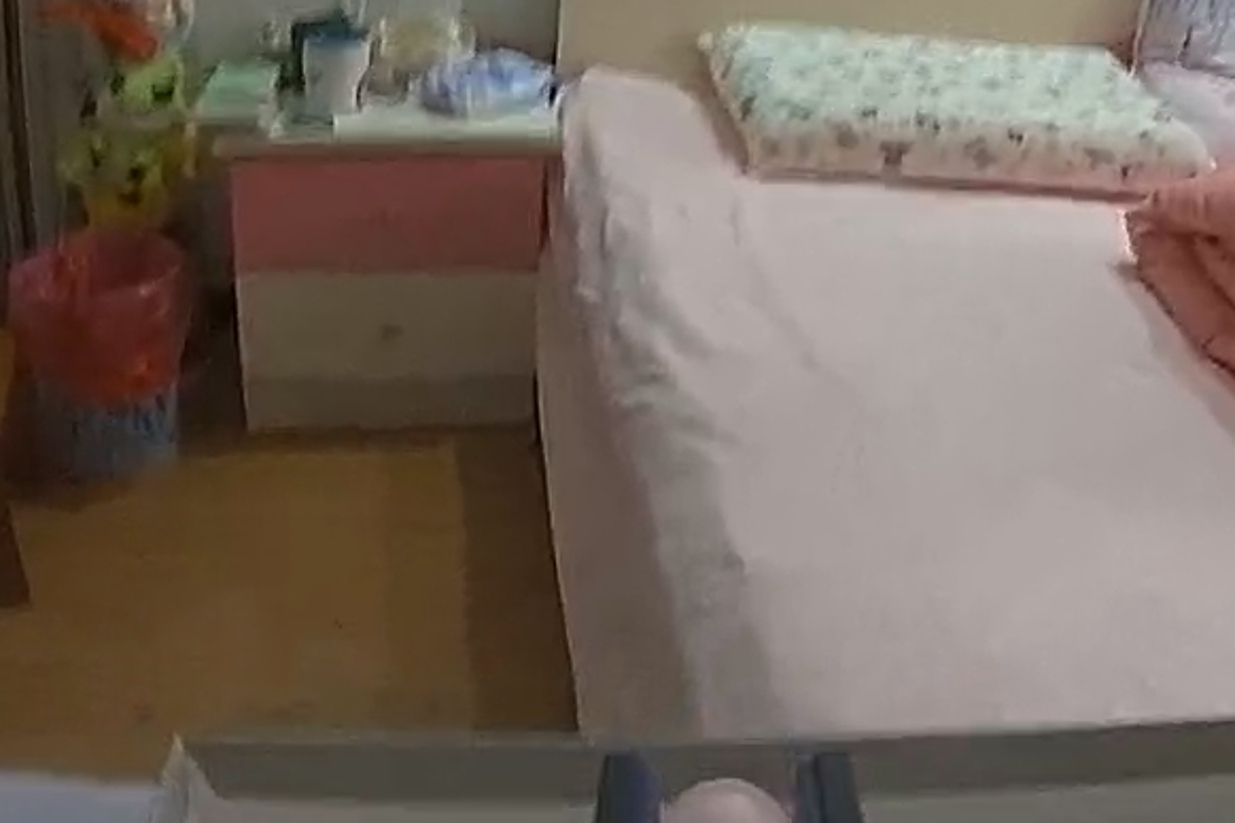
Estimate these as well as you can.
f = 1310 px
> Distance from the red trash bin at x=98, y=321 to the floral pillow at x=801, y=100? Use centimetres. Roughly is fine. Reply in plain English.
The actual distance between the floral pillow at x=801, y=100 and the red trash bin at x=98, y=321 is close to 96 cm.
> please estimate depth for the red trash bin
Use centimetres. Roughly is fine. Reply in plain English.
Measured from the camera, the red trash bin is 157 cm away.
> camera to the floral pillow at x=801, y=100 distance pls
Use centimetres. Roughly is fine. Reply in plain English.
The floral pillow at x=801, y=100 is at a depth of 164 cm.
